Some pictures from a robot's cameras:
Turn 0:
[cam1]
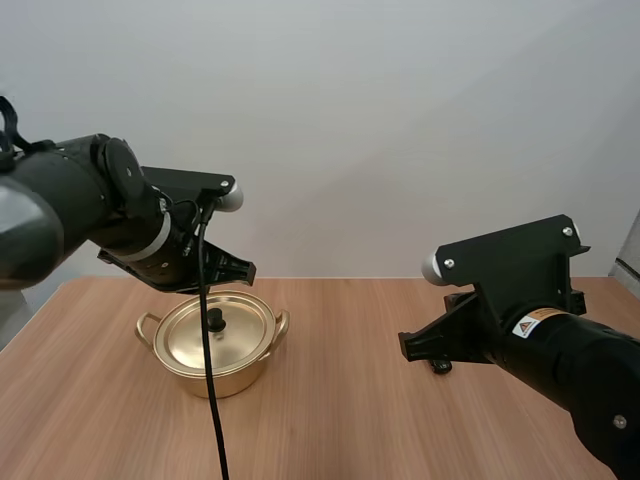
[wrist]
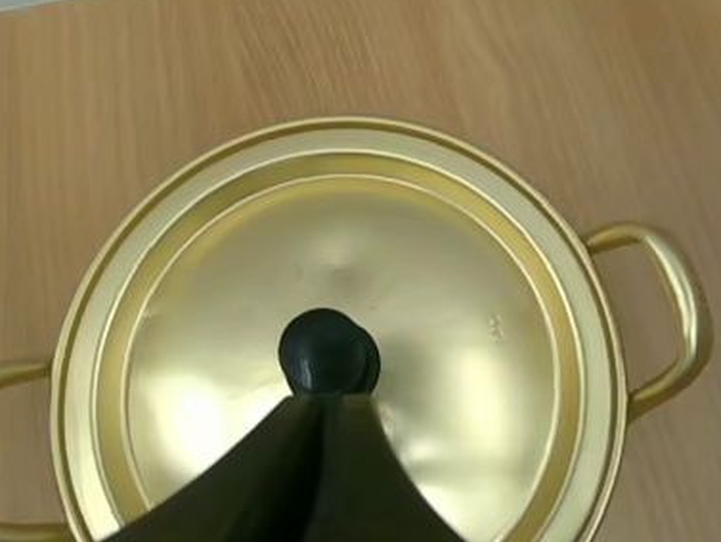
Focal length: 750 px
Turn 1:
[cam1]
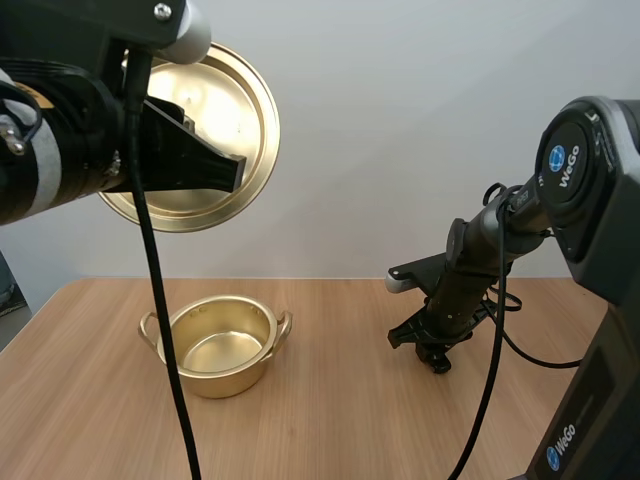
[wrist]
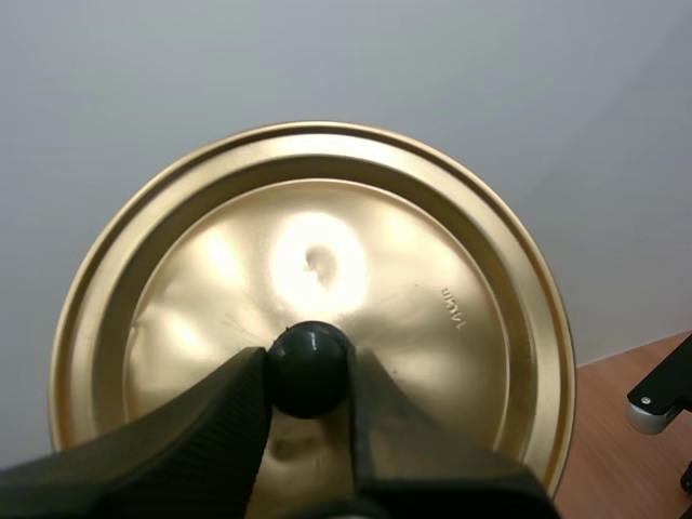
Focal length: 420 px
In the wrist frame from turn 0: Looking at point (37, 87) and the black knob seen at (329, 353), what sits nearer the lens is the black knob seen at (329, 353).
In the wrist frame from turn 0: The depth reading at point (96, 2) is 35.4 cm.
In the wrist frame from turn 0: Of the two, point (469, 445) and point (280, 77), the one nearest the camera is point (469, 445).
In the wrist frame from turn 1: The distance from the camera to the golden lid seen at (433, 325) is 14.4 cm.
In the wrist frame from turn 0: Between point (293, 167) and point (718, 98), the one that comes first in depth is point (293, 167).
